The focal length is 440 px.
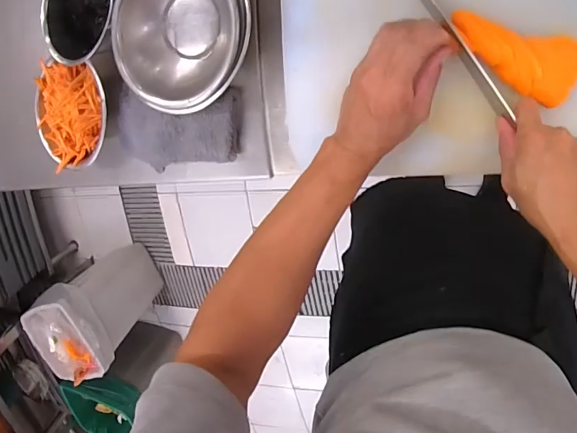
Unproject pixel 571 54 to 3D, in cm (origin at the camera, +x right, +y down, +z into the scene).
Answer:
(24.8, -15.1, 31.4)

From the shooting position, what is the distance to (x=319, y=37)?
40.7cm

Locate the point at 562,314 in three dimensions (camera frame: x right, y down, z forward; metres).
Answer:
(0.348, 0.138, 0.479)

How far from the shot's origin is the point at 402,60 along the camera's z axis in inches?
12.47

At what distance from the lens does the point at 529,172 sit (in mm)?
310

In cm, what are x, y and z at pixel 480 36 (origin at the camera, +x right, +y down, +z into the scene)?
(16.4, -16.4, 33.9)

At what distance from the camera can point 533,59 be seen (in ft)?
1.066

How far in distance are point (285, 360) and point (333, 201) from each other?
4.579 feet

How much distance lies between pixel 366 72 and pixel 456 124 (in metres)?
0.114

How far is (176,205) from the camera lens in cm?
158.2

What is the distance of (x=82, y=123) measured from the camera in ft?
1.680

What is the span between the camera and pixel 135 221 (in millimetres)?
1665

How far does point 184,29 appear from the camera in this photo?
0.446 m

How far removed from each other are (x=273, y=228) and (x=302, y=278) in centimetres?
5.0

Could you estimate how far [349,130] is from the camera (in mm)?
393
